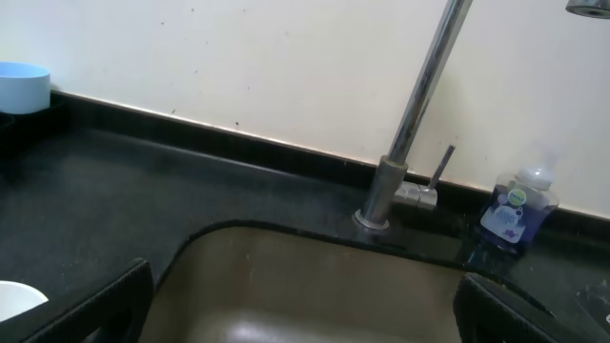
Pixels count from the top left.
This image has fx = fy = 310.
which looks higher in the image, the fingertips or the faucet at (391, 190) The faucet at (391, 190).
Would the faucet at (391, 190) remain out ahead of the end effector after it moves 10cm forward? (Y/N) Y.
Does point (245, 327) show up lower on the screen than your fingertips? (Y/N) Y.
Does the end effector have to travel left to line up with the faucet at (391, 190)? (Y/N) N.
